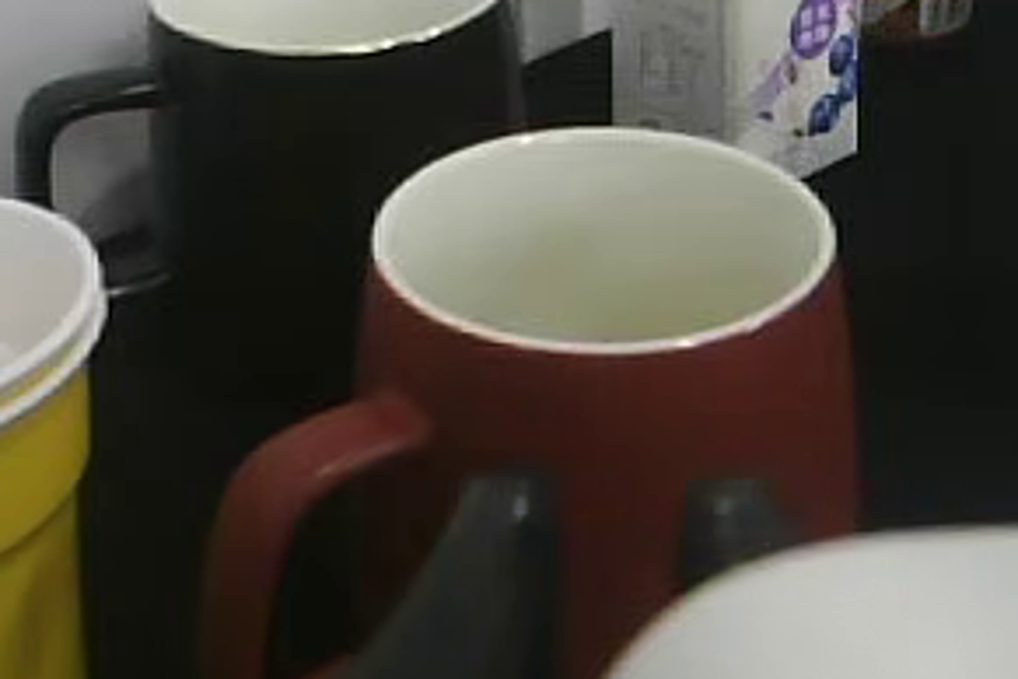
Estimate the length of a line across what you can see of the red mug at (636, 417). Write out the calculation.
True size ~ 10.4 cm
Opposite edges: (243, 463), (851, 393)
Size in pixels = sqrt((851 - 243)**2 + (463 - 393)**2) = 612 px
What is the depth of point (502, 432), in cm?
27.1
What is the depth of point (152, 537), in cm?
35.0
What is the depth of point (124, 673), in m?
0.314
